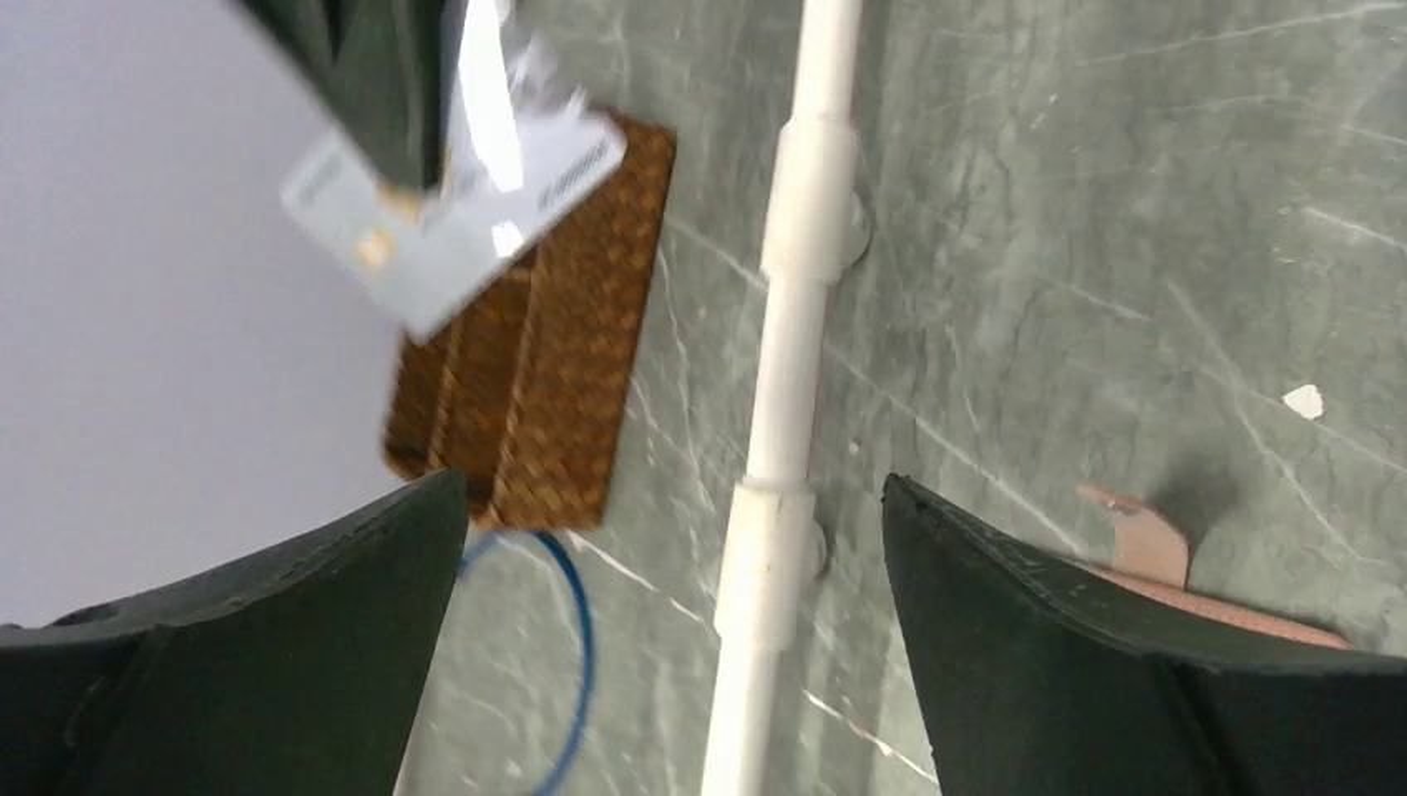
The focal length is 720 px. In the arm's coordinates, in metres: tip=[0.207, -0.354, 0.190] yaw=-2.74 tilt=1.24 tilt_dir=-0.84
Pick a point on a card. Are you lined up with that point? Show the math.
Card: pixel (448, 232)
Going straight down, the gripper lands at: (1001, 525)
Offset right in the image: about -0.069 m
Offset up in the image: about 0.073 m
Image right, in the arm's axes = (cos(yaw), sin(yaw)) = (cos(-2.74), sin(-2.74)) = (-0.920, -0.391)
Image up, in the arm's axes = (-sin(yaw), cos(yaw)) = (0.391, -0.920)
Move = offset right * image right + offset up * image up = -0.069 * (-0.920, -0.391) + 0.073 * (0.391, -0.920) = (0.092, -0.040) m
Goal = tip + move = (0.207, -0.354) + (0.092, -0.040) = (0.299, -0.394) m
Distance to move = sqrt(0.092^2 + (-0.040)^2) = 0.100 m
Lined up (within 0.02 m)? 0.100 >= 0.02, so no
